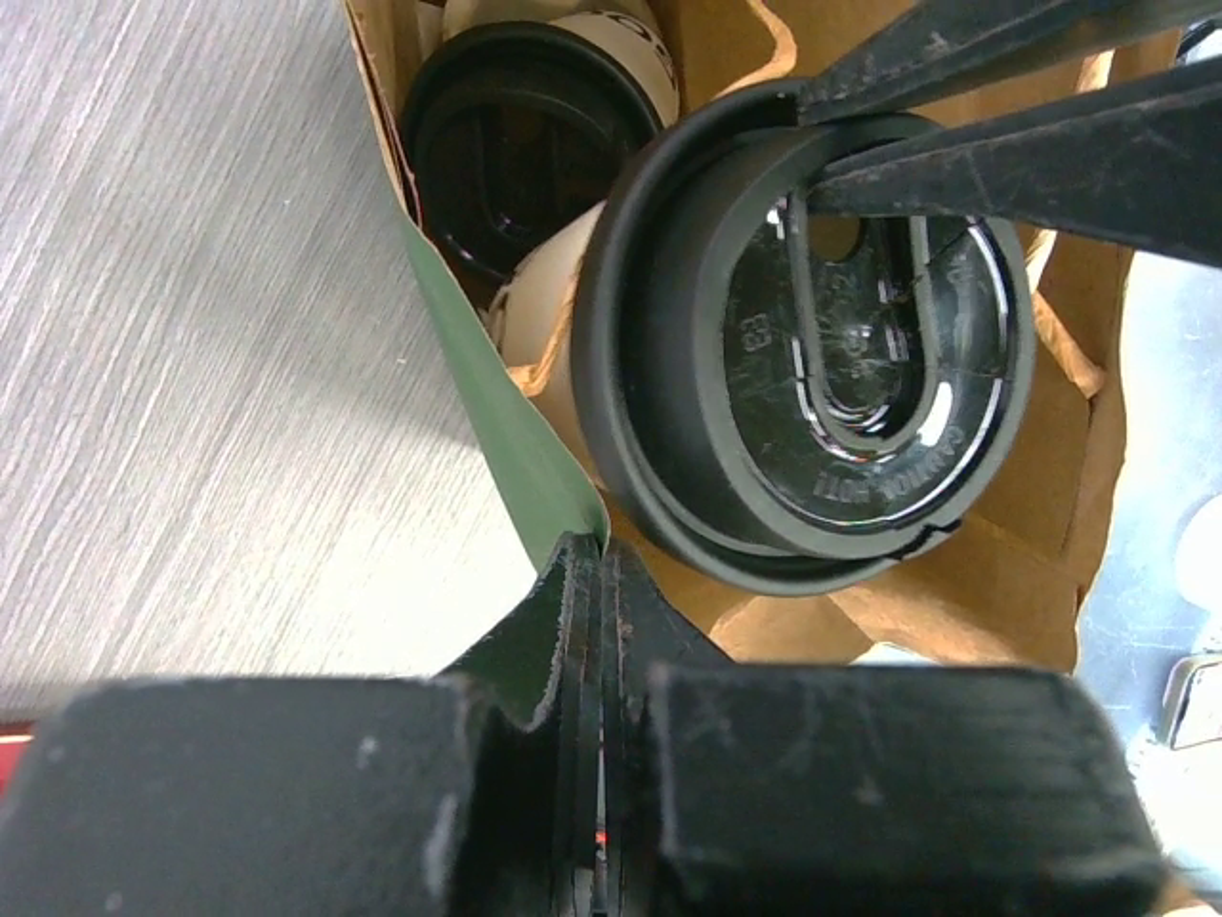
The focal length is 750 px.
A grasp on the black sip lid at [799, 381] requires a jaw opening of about 79 millimetres.
